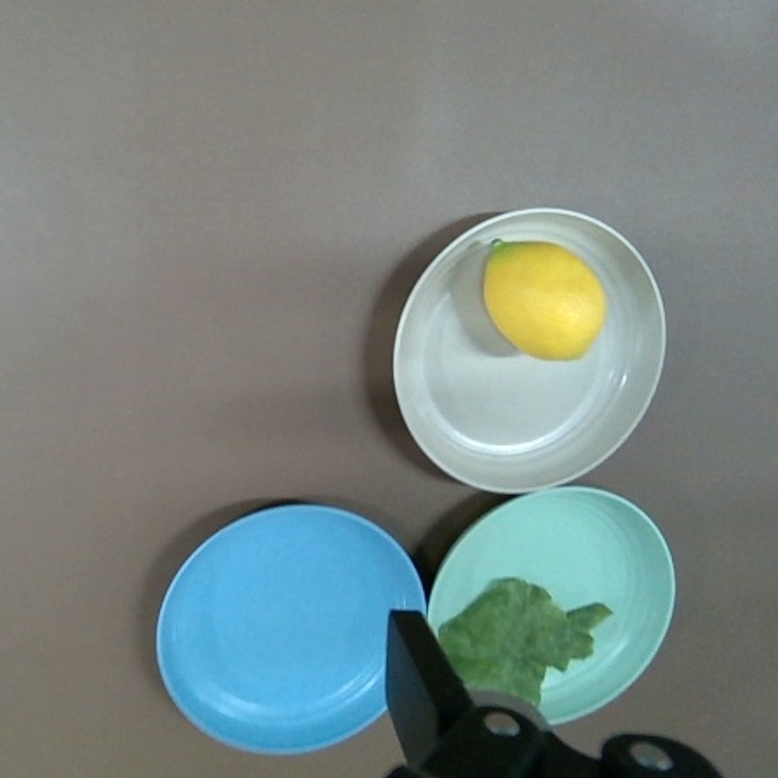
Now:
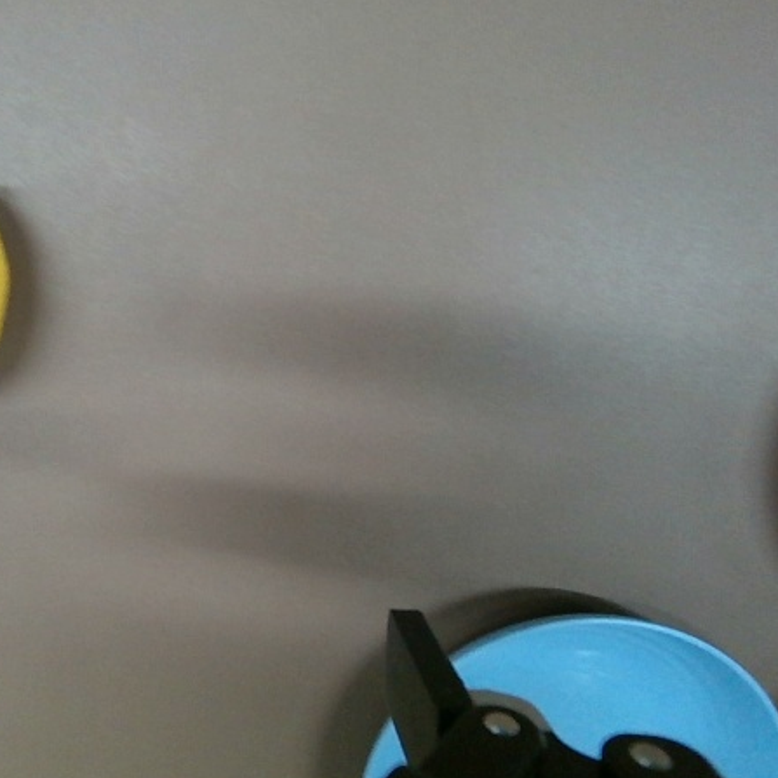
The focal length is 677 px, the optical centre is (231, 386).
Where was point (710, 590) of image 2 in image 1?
[352, 478]
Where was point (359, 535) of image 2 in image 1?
[120, 492]
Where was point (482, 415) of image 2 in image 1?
[175, 401]
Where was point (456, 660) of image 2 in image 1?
[194, 556]
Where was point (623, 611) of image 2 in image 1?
[303, 503]
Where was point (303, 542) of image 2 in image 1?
[86, 504]
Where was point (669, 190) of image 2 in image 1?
[249, 243]
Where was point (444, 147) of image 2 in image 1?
[104, 246]
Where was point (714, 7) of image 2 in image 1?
[241, 135]
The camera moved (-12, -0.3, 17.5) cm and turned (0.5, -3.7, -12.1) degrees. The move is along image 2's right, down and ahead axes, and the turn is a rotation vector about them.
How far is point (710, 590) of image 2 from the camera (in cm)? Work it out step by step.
Match in image 1: (352, 478)
Lens distortion: small
Corrected for the turn = (352, 478) rotated by (-0.5, 3.7, 12.1) degrees = (375, 514)
Disparity in x = 375 - 710 = -335 px
Pixels from centre = 375 - 231 = 144 px
Depth = (focal length * move right - pixels from centre * move ahead) / disparity = (677 * (-12) - 144 * 17.5) / (-335) = (-8124 - 2520) / (-335) = -10644 / (-335) = 31.8 cm
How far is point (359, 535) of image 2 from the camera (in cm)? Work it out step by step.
Match in image 1: (120, 492)
Lens distortion: small
Corrected for the turn = (120, 492) rotated by (-0.5, 3.7, 12.1) degrees = (144, 476)
Disparity in x = 144 - 359 = -215 px
Pixels from centre = 144 - 231 = -87 px
Depth = (focal length * move right - pixels from centre * move ahead) / disparity = (677 * (-12) - (-87) * 17.5) / (-215) = (-8124 - (-1522.5)) / (-215) = -6601.5 / (-215) = 30.7 cm
